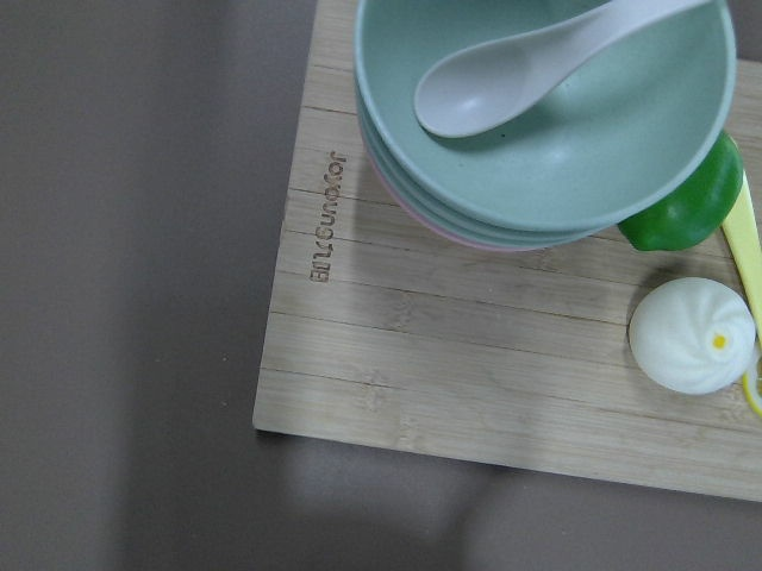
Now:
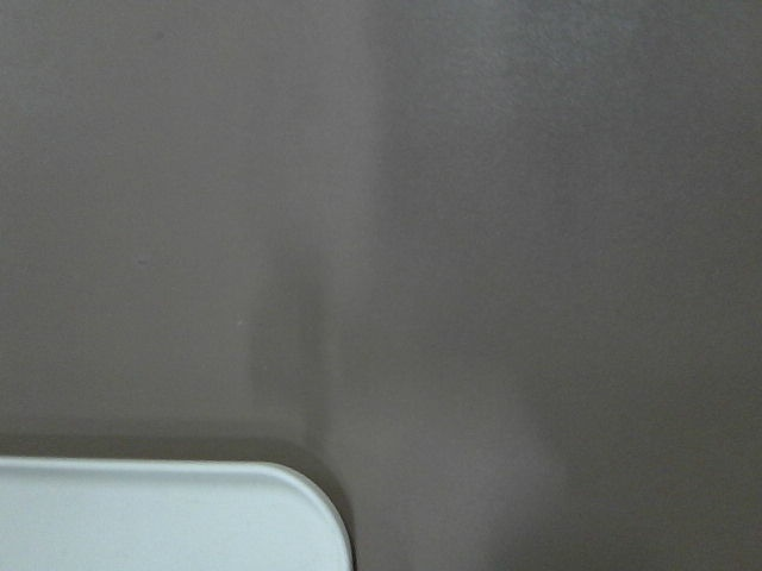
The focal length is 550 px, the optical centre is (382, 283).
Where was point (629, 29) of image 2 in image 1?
[36, 65]
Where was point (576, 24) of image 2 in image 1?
[8, 55]
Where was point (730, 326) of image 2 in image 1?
[62, 247]
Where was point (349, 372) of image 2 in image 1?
out of view
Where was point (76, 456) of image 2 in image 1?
out of view
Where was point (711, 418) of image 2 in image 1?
[46, 298]
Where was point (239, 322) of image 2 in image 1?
out of view
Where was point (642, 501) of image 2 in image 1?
[3, 343]
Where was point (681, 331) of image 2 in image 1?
[37, 247]
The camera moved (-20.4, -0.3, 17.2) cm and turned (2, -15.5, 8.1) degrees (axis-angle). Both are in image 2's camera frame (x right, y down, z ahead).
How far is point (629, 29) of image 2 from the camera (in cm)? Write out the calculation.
Match in image 1: (36, 65)
Lens distortion: small
Without the rotation = (36, 65) rotated by (-2, 15.5, -8.1) degrees = (198, 146)
Shift in x = 198 − 629 = -431 px
Pixels from centre = 198 − 382 = -184 px
Depth = (focal length × move right − pixels from centre × move ahead) / shift = (550 × (-20.4) − (-184) × 17.2) / (-431) = (-11220 − (-3164.8)) / (-431) = -8055.2 / (-431) = 18.7 cm
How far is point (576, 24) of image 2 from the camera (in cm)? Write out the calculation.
Match in image 1: (8, 55)
Lens distortion: small
Without the rotation = (8, 55) rotated by (-2, 15.5, -8.1) degrees = (176, 143)
Shift in x = 176 − 576 = -400 px
Pixels from centre = 176 − 382 = -206 px
Depth = (focal length × move right − pixels from centre × move ahead) / shift = (550 × (-20.4) − (-206) × 17.2) / (-400) = (-11220 − (-3543.2)) / (-400) = -7676.8 / (-400) = 19.2 cm
